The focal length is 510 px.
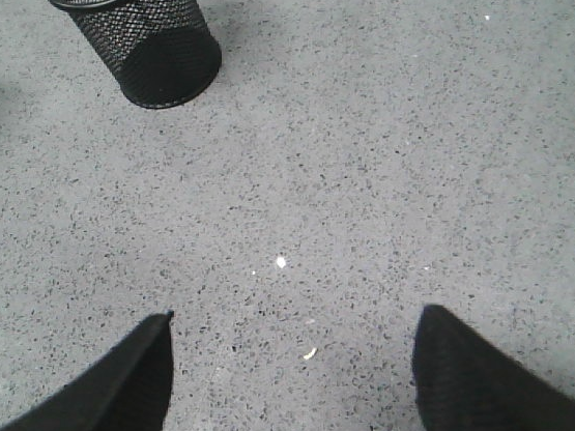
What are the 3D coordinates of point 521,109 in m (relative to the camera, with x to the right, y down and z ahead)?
(0.147, -0.067, 0.317)

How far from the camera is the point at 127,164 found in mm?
361

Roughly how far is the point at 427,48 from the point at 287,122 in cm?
11.2

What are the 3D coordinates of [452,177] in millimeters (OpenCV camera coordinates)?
(99, -23, 305)

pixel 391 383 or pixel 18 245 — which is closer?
pixel 391 383

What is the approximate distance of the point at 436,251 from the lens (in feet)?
0.936

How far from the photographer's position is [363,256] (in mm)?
293

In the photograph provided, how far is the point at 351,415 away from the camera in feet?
0.836

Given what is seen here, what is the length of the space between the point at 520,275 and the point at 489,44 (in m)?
0.168

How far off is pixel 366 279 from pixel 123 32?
21.0 centimetres

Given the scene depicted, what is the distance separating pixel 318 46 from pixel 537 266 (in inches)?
8.56

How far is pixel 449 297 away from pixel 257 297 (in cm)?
10.6

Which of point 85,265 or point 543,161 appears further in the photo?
point 85,265

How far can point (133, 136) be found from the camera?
1.220 feet

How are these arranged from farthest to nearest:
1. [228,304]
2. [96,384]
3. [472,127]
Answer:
[472,127]
[228,304]
[96,384]

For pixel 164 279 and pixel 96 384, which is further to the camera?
pixel 164 279

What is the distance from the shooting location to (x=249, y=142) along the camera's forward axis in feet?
1.142

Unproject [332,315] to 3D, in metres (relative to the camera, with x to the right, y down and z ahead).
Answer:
(0.025, 0.055, 0.280)

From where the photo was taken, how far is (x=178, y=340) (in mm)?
291

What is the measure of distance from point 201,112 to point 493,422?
0.326m

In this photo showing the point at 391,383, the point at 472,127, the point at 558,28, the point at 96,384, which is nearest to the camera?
the point at 96,384

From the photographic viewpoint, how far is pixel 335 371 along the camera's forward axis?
26.6cm

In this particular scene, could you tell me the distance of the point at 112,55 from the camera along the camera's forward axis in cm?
33.5
